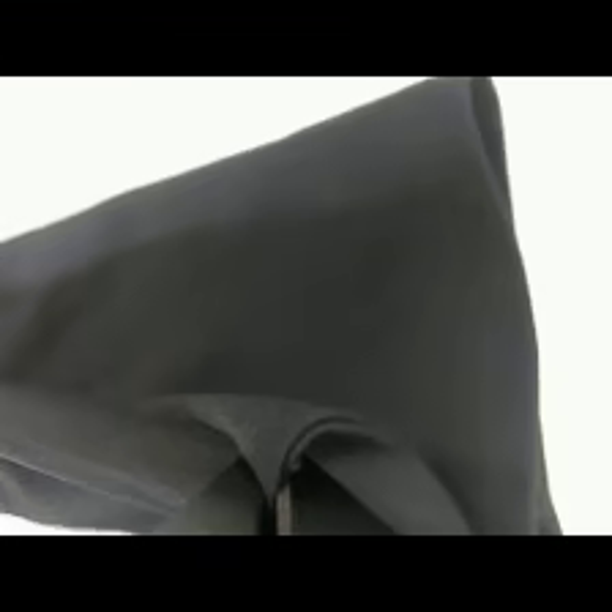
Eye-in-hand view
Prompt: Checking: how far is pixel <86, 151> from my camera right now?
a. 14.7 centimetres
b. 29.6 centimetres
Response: b.

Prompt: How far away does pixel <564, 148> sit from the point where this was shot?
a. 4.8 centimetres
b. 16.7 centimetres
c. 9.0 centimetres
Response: b.

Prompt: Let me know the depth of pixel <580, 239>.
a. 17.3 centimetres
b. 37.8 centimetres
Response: a.

